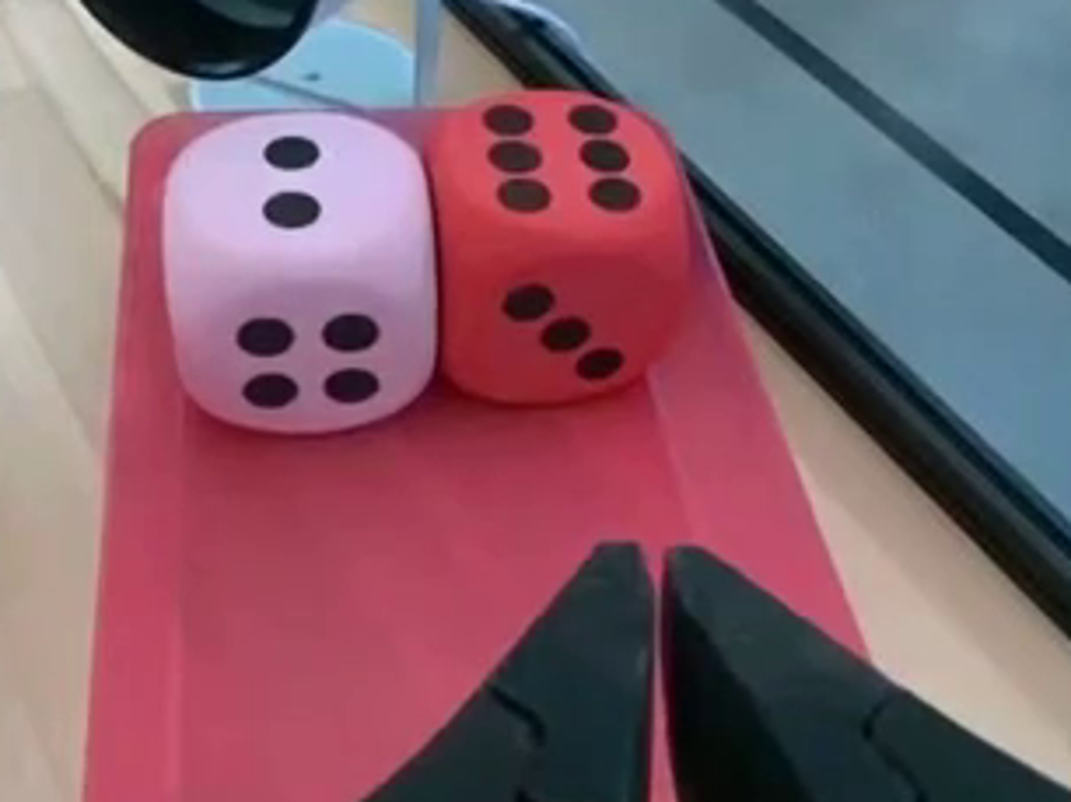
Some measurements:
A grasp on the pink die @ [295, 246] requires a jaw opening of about 3.1 inches.
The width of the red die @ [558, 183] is 3.2 inches.
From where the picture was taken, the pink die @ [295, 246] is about 13.0 inches away.
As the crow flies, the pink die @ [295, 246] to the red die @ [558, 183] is 3.3 inches.
